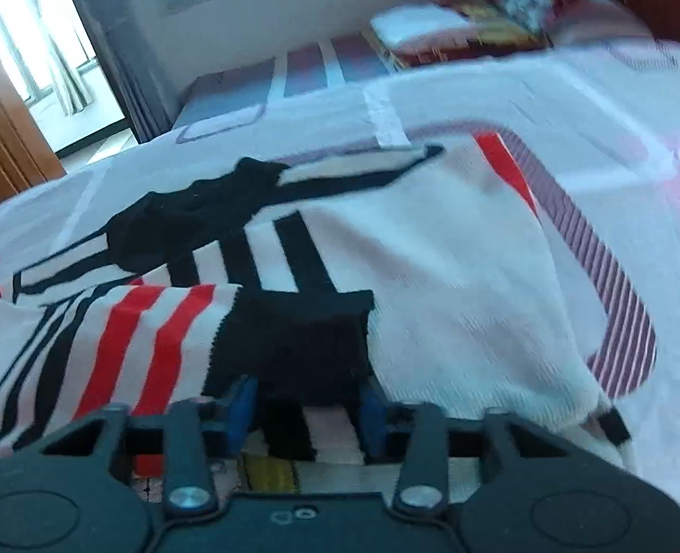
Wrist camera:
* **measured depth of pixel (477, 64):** 0.391 metres.
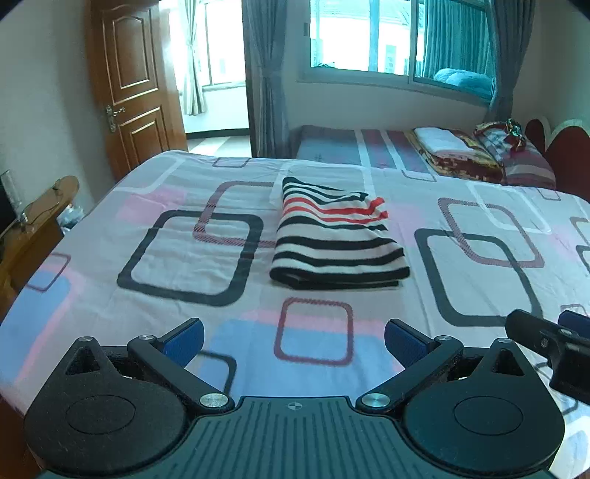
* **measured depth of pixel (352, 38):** 1.747 metres.
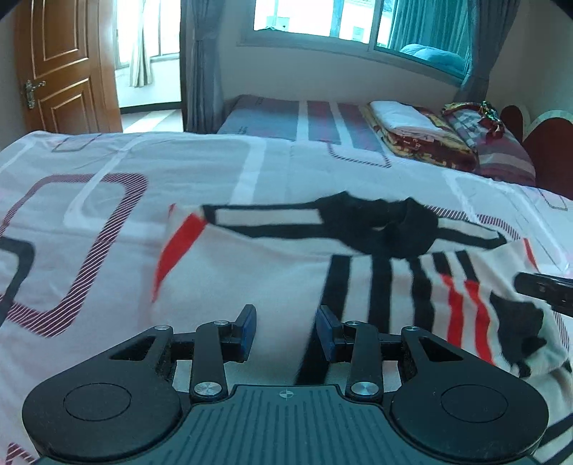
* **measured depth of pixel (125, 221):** 0.262 metres.
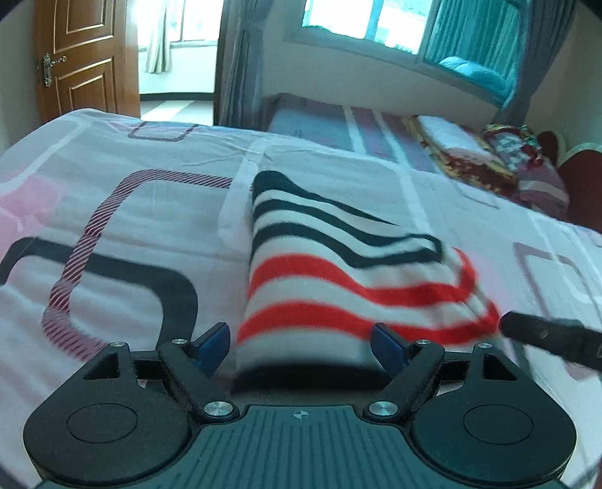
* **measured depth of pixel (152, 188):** 0.286 metres.
